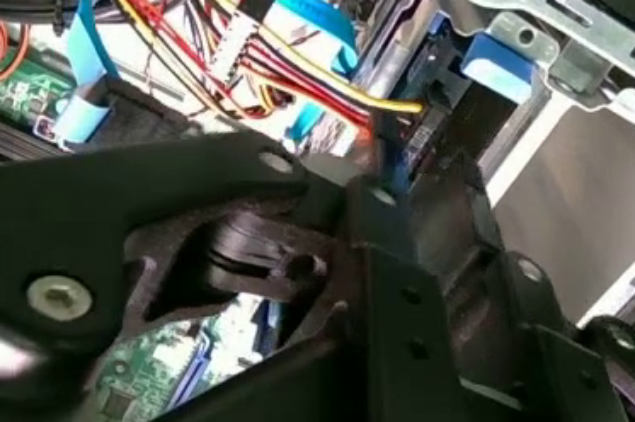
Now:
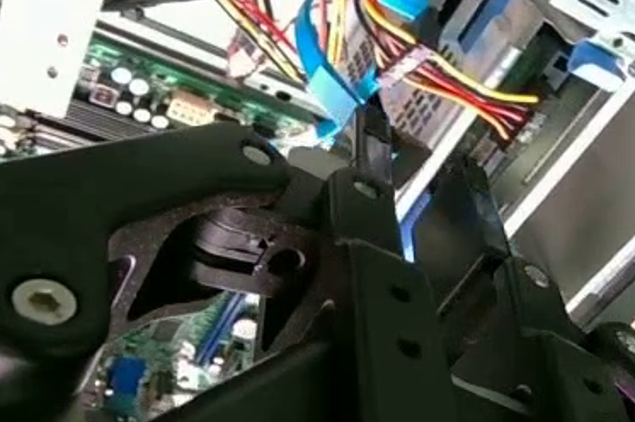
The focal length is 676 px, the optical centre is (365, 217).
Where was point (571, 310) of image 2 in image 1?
hidden
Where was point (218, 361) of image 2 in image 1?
out of view
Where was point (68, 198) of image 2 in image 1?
on the gripper
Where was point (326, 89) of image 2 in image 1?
[79, 41]
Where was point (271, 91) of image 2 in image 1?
hidden
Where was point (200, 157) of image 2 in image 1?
on the gripper
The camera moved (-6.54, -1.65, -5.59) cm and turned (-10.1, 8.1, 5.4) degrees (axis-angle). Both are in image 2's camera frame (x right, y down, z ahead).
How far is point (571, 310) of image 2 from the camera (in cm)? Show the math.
Same point in image 1: hidden, so can't triangulate
Depth ≈ 26.3 cm
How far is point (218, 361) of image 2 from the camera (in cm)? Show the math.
Same point in image 1: out of view, so can't triangulate
Depth ≈ 47.4 cm
